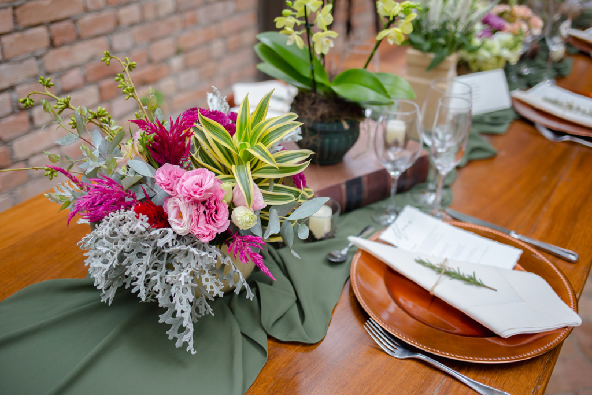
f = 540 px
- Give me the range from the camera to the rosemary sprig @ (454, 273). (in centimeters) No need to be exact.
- roughly 74 centimeters
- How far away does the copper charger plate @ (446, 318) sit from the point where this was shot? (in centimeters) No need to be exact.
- roughly 71 centimeters
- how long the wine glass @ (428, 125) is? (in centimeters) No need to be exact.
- roughly 24 centimeters
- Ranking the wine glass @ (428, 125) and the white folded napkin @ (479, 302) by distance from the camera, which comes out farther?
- the wine glass
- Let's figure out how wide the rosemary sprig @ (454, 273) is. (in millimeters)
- roughly 16 millimeters
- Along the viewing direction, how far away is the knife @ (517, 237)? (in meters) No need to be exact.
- roughly 0.87 meters
